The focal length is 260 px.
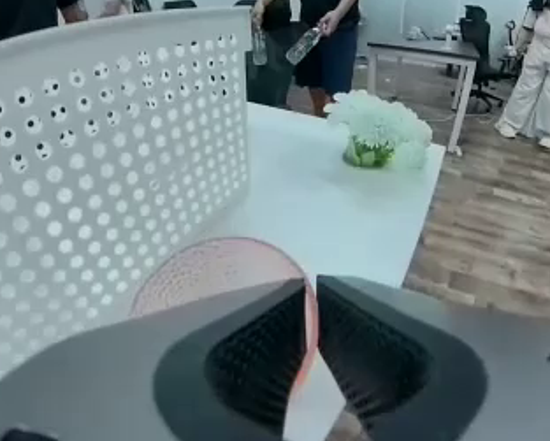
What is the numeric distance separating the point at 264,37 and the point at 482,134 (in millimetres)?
2089

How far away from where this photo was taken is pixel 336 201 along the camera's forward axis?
0.32 meters

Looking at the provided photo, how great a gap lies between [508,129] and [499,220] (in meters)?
1.34

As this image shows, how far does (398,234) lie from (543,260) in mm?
1390

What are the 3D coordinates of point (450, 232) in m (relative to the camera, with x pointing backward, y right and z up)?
(-1.221, 0.894, -0.105)

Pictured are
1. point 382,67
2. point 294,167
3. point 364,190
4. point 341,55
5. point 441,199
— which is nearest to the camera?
point 364,190

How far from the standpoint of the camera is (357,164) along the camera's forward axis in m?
0.36

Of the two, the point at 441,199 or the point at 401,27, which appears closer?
the point at 441,199

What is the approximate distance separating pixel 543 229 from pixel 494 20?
4362 millimetres

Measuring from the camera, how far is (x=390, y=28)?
386.3 centimetres

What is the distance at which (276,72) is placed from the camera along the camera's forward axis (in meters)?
1.12

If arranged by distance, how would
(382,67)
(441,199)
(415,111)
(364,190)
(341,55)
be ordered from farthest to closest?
(382,67) → (415,111) → (441,199) → (341,55) → (364,190)

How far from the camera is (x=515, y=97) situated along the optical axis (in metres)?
1.61

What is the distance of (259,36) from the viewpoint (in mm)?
1079

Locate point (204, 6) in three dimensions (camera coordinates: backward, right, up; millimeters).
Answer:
(-2213, -840, 2223)

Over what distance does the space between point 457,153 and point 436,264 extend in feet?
3.66

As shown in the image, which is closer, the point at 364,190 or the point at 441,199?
the point at 364,190

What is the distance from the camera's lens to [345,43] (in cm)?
102.4

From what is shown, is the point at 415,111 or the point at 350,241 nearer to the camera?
the point at 350,241

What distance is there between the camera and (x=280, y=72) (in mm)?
1121

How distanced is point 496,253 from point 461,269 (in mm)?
235

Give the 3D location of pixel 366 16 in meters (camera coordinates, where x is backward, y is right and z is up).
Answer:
(-3.973, 1.763, 3.956)

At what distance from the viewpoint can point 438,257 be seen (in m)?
1.14
